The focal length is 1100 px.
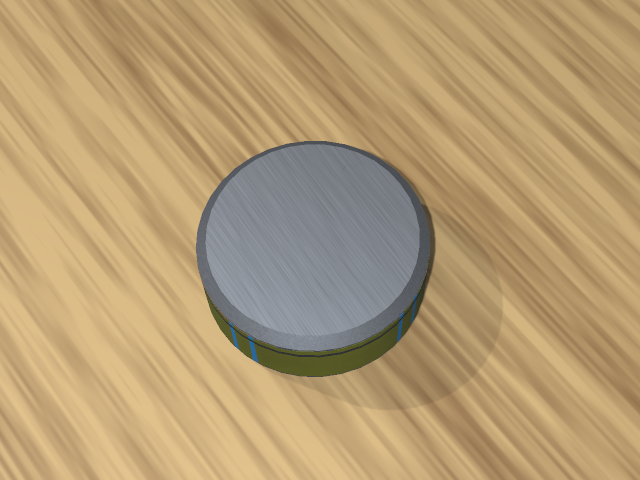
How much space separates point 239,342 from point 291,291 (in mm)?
30

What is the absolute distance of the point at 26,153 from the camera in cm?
45.4

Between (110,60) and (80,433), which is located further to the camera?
(110,60)

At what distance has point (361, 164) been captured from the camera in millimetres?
407

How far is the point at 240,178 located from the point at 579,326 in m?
0.139

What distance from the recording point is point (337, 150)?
0.410 m

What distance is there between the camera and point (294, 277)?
387 mm

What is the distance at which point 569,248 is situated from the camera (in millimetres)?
428

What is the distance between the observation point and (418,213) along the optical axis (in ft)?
1.307

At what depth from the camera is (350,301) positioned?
1.255ft

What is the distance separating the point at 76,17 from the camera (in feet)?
1.590

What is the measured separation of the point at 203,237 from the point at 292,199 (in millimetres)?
35

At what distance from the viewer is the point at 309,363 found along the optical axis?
39.0 cm

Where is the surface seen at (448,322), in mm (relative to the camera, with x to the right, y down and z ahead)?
(49, 31, 416)

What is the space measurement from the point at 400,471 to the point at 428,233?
0.281 ft

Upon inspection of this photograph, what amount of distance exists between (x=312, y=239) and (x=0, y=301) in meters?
0.127

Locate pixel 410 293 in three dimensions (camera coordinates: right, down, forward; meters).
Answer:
(0.032, 0.019, 0.386)

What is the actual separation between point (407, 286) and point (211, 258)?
70 mm

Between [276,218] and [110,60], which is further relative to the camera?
[110,60]

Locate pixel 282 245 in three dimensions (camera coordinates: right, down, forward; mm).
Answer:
(-13, 2, 393)
